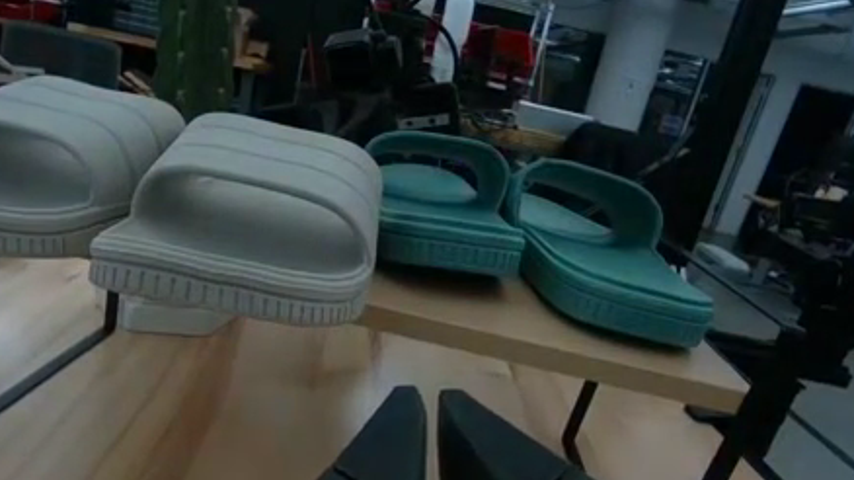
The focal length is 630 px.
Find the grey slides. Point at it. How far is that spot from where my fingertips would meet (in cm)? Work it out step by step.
Where the fingertips would meet: pixel (430, 424), depth ≈ 11.0 cm
Grey slides: pixel (242, 213), depth ≈ 25.5 cm
Ahead = object depth - fingertip depth = 25.5 - 11.0 = 14.5 cm
Right of the fingertips ≈ -6.3 cm
Down from the fingertips ≈ -6.0 cm
Straight-line distance = sqrt(ahead^2 + right^2 + down^2) = sqrt(14.5^2 + (-6.3)^2 + (-6.0)^2) = 16.9 cm
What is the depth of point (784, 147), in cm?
463.0
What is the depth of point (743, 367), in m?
0.824
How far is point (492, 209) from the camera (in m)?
0.417
